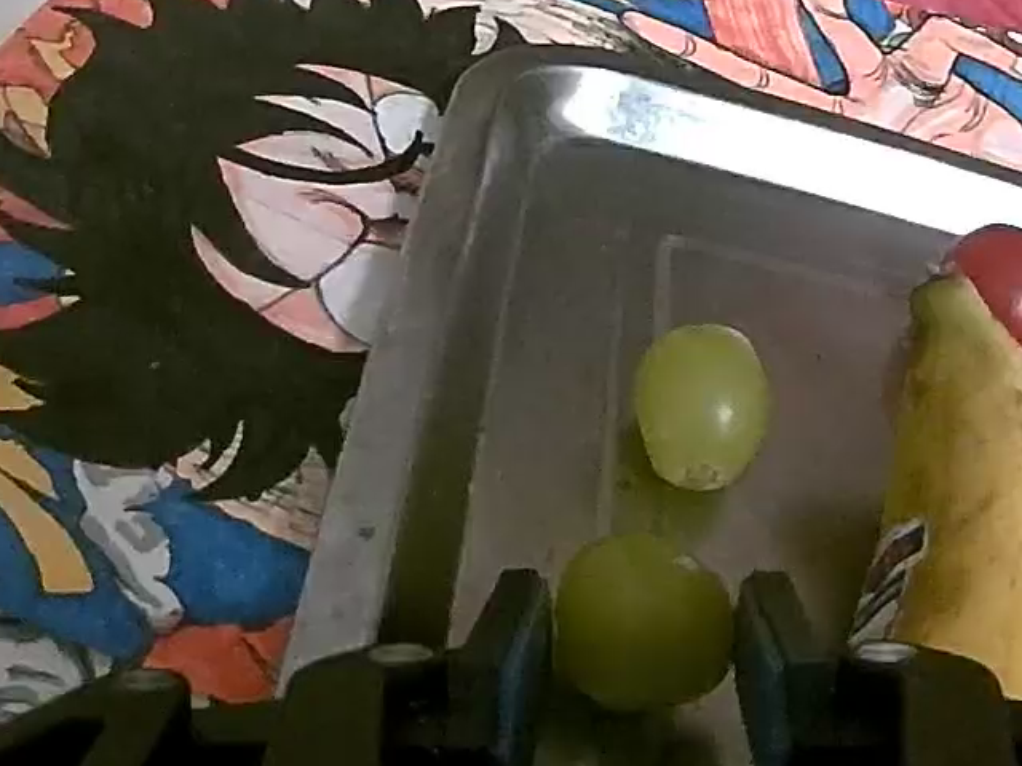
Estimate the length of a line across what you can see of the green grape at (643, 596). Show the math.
True span ≈ 2.3 cm
Opposite edges: (640, 710), (646, 534)
Apparent span = √((646 - 640)² + (710 - 534)²) = 176 px
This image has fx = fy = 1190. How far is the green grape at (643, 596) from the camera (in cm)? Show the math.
Distance = focal length · true span / apparent span = 1190 · 2.3 / 176 = 15.6 cm
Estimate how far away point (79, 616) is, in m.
0.143
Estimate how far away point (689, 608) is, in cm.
14.8
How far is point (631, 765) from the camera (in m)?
0.158
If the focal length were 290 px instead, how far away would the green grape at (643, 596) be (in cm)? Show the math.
Distance = focal length · true span / apparent span = 290 · 2.3 / 176 = 3.8 cm
